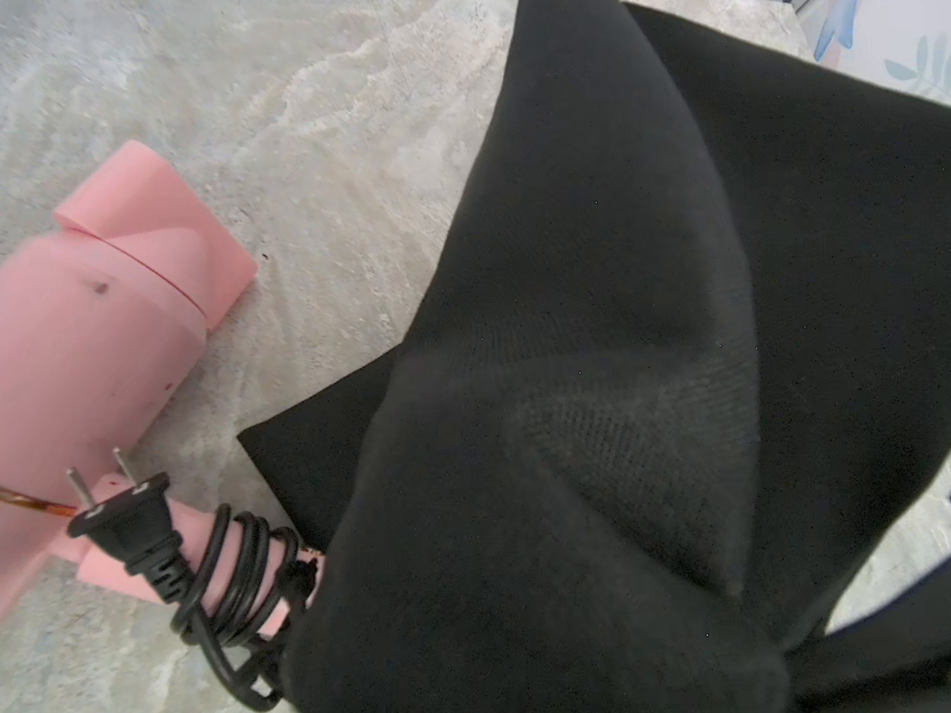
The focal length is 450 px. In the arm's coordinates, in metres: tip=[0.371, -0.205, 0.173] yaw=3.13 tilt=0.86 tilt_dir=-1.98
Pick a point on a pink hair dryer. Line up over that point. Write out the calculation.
Pink hair dryer: pixel (42, 379)
Going straight down, the gripper lands at: (389, 555)
Gap right in the picture: about -0.126 m
Gap up in the picture: about 0.058 m
Picture right, in the arm's axes = (cos(yaw), sin(yaw)) = (cos(3.13), sin(3.13)) = (-1.000, 0.012)
Picture up, in the arm's axes = (-sin(yaw), cos(yaw)) = (-0.012, -1.000)
Move = gap right * picture right + gap up * picture up = -0.126 * (-1.000, 0.012) + 0.058 * (-0.012, -1.000) = (0.125, -0.060) m
Goal = tip + move = (0.371, -0.205) + (0.125, -0.060) = (0.496, -0.265) m
Distance to move = sqrt(0.125^2 + (-0.060)^2) = 0.139 m
Lined up before moving (within 0.02 m)? 0.139 >= 0.02, so no
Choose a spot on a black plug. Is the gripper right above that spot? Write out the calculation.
Black plug: pixel (127, 525)
Going straight down, the gripper lands at: (389, 555)
Gap right in the picture: about -0.096 m
Gap up in the picture: about 0.016 m
Picture right, in the arm's axes = (cos(yaw), sin(yaw)) = (cos(3.13), sin(3.13)) = (-1.000, 0.012)
Picture up, in the arm's axes = (-sin(yaw), cos(yaw)) = (-0.012, -1.000)
Move = gap right * picture right + gap up * picture up = -0.096 * (-1.000, 0.012) + 0.016 * (-0.012, -1.000) = (0.096, -0.017) m
Goal = tip + move = (0.371, -0.205) + (0.096, -0.017) = (0.467, -0.222) m
Distance to move = sqrt(0.096^2 + (-0.017)^2) = 0.097 m
Lined up (within 0.02 m)? 0.097 >= 0.02, so no
